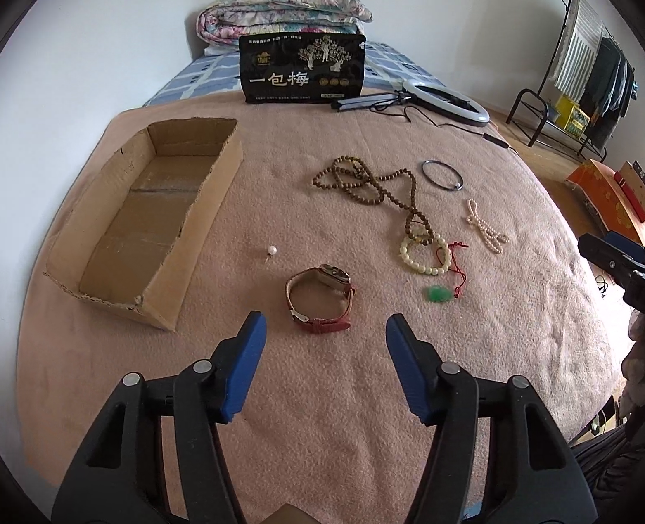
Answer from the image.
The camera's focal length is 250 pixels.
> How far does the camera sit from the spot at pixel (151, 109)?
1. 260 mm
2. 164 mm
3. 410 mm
3
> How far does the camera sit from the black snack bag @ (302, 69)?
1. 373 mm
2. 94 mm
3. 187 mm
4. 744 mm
1
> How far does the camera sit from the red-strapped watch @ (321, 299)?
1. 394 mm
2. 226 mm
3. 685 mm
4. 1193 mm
2
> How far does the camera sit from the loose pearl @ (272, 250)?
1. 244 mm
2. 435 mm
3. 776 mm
1
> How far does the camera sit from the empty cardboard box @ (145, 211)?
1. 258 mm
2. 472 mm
1
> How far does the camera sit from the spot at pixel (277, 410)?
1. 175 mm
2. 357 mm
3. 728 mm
1
